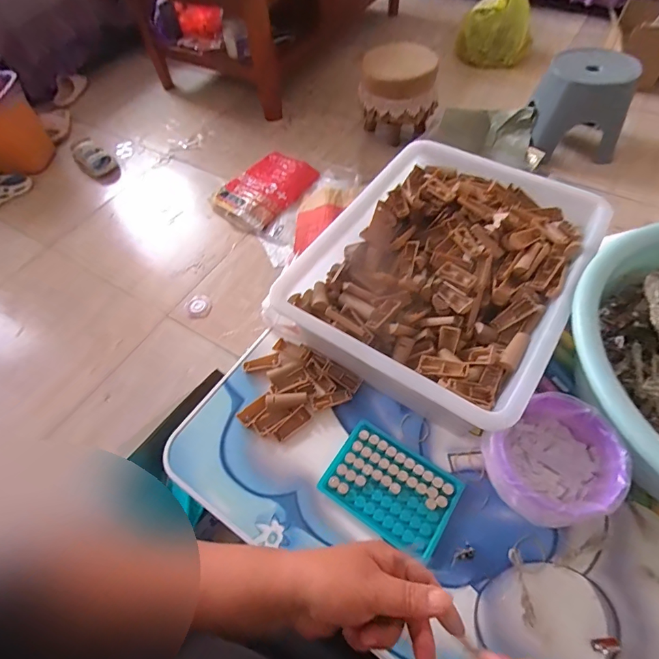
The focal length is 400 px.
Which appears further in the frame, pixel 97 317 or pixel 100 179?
pixel 100 179

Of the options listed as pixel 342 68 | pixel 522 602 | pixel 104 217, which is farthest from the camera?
pixel 342 68

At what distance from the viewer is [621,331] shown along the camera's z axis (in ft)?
1.483

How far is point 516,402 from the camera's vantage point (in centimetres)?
36.5

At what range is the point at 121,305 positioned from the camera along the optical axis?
1222 mm

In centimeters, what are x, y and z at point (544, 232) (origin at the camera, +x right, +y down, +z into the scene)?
(26.5, -11.9, 49.0)

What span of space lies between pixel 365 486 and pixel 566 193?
45.3 cm

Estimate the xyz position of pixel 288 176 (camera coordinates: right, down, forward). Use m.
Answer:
(-0.156, -0.579, 1.503)

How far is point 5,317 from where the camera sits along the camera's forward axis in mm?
1223

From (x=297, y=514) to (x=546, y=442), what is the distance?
0.887ft

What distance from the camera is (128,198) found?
153.9 cm

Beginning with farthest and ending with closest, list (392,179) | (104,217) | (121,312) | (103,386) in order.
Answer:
1. (104,217)
2. (121,312)
3. (103,386)
4. (392,179)

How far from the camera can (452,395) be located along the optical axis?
0.386 meters

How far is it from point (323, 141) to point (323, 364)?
1.428 meters

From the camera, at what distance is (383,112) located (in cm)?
151.1

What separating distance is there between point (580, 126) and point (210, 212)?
1372 mm

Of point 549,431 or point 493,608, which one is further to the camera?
point 549,431

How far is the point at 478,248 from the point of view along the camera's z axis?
494mm

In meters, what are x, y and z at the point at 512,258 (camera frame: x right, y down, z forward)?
(0.221, -0.086, 0.479)

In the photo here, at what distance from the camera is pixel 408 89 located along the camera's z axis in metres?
1.439

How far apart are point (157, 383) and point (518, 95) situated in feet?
6.803

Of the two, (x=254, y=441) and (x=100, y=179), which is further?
(x=100, y=179)

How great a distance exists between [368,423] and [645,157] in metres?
1.721
